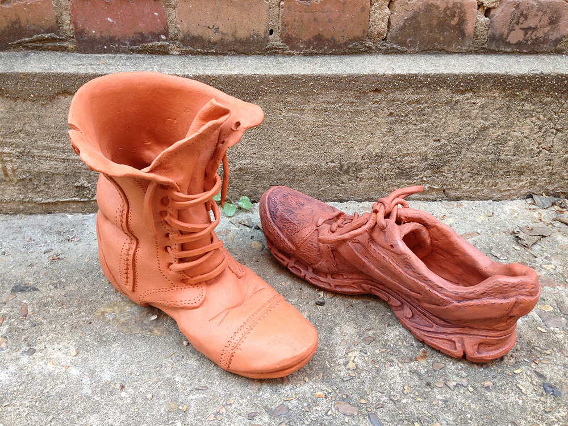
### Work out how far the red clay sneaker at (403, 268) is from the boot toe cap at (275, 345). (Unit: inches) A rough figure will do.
The distance is about 5 inches.

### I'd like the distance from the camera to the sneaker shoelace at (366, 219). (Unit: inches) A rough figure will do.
Around 25 inches.

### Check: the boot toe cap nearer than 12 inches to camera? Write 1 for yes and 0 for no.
0

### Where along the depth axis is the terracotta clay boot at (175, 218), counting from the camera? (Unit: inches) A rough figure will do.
Around 22 inches.

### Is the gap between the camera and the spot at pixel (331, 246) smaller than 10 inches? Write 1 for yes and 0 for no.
0

